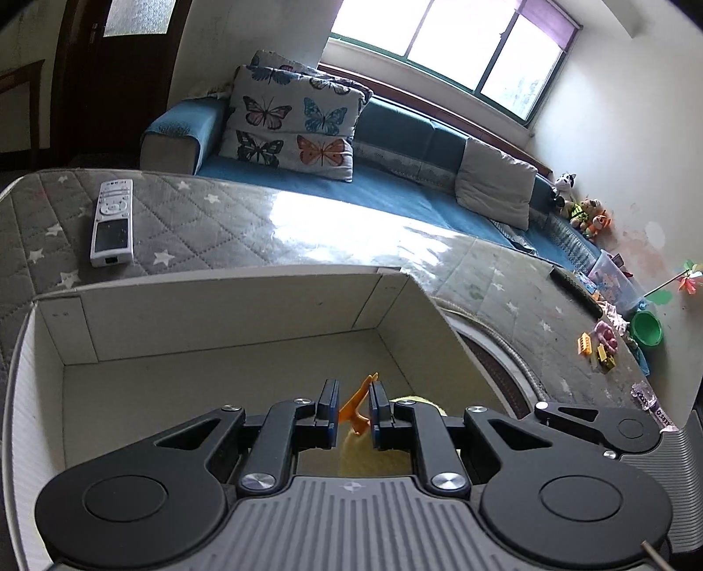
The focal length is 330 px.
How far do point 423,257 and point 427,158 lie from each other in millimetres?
1505

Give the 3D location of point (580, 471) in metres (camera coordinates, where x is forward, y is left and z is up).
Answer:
(0.054, -0.052, -0.037)

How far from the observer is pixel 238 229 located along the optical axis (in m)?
0.340

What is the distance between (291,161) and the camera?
50.46 inches

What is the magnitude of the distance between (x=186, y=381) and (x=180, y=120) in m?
1.052

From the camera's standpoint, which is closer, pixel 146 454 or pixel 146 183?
pixel 146 454

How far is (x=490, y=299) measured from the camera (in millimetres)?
427

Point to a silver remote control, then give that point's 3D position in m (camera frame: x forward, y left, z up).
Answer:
[112, 222], at (0.255, 0.243, 0.086)

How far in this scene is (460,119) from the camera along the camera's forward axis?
1859 mm

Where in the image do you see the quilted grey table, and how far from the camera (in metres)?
[211,229], 0.325 metres

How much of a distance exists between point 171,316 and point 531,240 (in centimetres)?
206.9

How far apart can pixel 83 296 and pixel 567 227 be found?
2458 mm

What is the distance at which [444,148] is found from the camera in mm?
1661

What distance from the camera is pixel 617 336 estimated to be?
0.552 metres

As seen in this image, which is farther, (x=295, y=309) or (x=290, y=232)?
(x=290, y=232)

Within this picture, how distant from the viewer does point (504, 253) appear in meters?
0.575

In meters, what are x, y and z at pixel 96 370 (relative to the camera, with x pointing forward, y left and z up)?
(0.166, 0.173, -0.042)

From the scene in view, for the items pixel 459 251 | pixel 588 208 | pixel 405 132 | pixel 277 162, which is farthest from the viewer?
pixel 588 208

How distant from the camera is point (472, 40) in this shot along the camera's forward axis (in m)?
1.797
